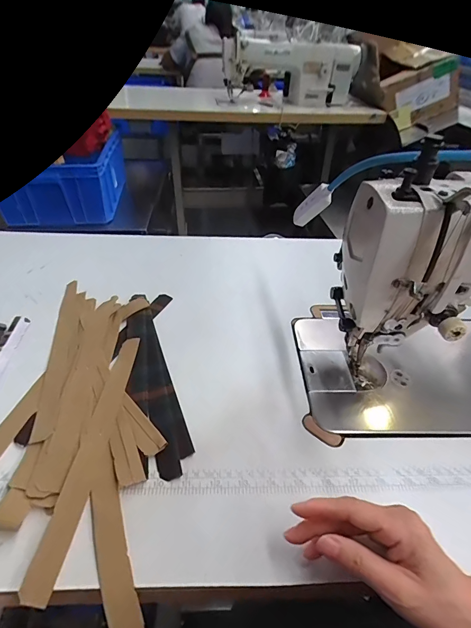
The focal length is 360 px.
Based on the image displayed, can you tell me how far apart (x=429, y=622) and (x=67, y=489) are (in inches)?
11.10

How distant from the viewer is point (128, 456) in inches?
13.15

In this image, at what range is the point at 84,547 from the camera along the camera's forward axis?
11.09 inches

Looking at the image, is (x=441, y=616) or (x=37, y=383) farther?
(x=37, y=383)

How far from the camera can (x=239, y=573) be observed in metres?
0.275

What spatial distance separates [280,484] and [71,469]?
18.8 cm

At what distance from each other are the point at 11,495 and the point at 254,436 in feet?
0.709

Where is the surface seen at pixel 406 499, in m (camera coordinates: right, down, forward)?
(0.155, 0.168, 0.325)

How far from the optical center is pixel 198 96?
1.707m

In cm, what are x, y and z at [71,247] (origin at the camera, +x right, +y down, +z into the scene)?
(-28.4, -11.6, 62.1)

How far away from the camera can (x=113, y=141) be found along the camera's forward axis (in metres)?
1.339

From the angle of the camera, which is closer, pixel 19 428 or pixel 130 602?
pixel 130 602

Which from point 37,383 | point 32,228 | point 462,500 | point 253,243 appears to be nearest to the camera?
point 462,500

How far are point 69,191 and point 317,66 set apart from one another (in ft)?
3.642

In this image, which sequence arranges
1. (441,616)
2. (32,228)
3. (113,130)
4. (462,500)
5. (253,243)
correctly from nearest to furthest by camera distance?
1. (441,616)
2. (462,500)
3. (253,243)
4. (32,228)
5. (113,130)

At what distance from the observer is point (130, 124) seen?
148.9 cm

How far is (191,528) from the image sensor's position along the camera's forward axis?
299 mm

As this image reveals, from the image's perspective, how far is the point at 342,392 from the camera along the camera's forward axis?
0.408 metres

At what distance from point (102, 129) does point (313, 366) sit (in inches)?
47.40

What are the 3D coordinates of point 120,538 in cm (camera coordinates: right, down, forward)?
(-9.2, 18.0, 28.7)

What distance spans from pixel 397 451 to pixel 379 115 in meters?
1.505

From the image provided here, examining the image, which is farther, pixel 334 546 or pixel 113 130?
pixel 113 130

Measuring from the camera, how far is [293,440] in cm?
36.1
